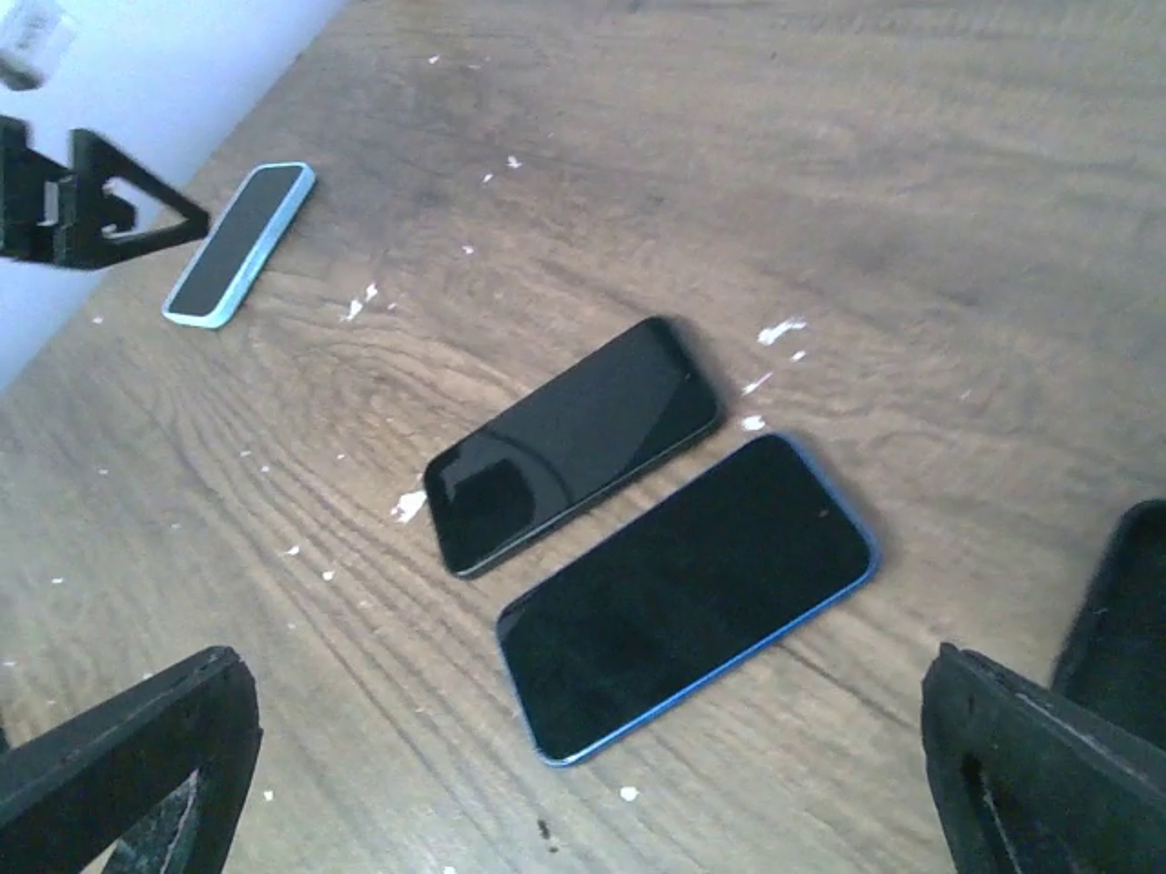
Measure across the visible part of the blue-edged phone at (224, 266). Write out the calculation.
Physical size ≈ 15.4 cm
Edges: (187, 324), (294, 162)
Size in the image = √((294 - 187)² + (324 - 162)²) = 194 px
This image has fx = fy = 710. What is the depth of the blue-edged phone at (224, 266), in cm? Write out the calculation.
Distance = focal length · physical size / size in the image = 710 · 15.4 / 194 = 56.4 cm
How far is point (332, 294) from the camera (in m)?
0.48
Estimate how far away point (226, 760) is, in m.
0.09
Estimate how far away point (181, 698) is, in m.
0.08
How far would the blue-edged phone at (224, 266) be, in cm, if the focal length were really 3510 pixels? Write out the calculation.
Distance = focal length · physical size / size in the image = 3510 · 15.4 / 194 = 278.6 cm
